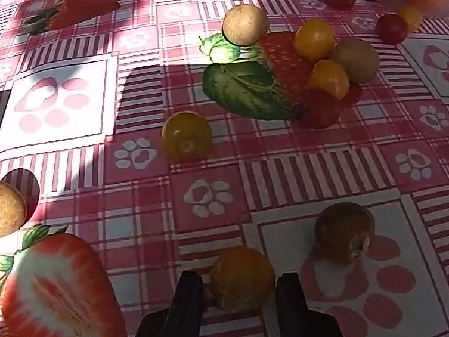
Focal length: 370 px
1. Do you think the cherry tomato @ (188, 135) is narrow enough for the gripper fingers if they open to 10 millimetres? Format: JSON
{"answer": false}
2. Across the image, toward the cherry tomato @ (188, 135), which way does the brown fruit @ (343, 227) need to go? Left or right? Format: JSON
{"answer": "left"}
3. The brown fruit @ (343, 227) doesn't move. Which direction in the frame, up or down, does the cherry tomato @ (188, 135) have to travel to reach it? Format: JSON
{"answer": "down"}
